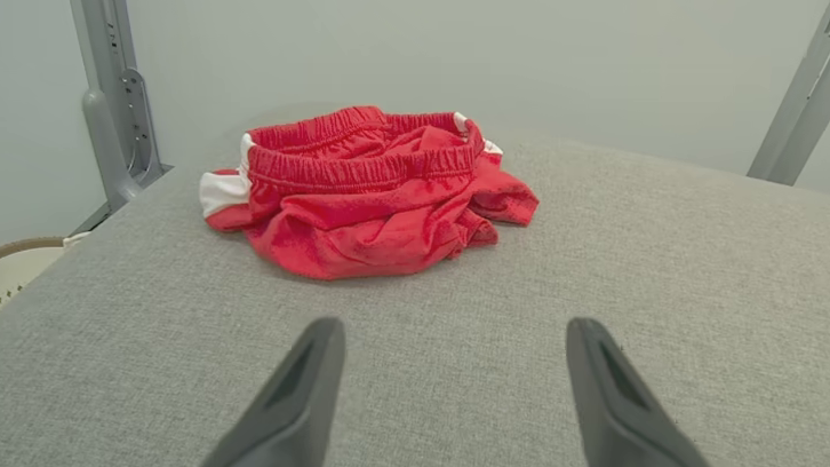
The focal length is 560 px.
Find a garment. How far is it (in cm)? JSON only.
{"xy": [364, 192], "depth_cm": 32.3}
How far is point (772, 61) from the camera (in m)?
0.743
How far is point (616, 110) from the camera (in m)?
0.813
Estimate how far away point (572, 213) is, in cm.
40.4
